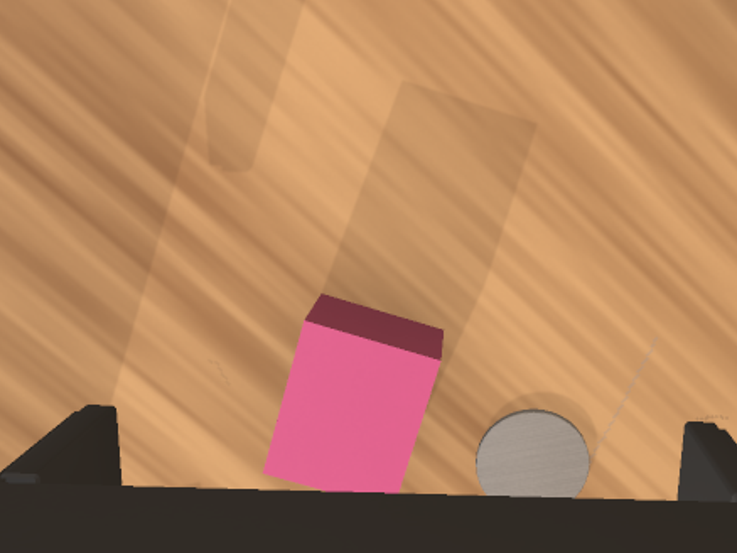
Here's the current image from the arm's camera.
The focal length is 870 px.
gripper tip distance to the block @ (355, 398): 1.4 centimeters
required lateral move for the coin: Right
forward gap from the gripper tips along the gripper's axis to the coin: 2.4 centimeters
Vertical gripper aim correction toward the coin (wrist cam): Down
